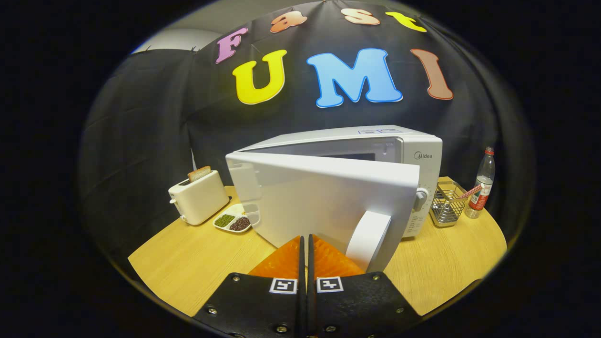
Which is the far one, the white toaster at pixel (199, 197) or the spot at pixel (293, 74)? spot at pixel (293, 74)
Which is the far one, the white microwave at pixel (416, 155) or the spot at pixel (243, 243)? spot at pixel (243, 243)
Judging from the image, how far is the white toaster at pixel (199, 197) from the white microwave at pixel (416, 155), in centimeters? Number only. 60.2
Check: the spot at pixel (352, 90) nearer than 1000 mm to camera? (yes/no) Yes
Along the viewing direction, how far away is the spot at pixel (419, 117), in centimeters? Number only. 42.3
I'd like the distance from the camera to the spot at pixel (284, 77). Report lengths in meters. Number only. 0.572
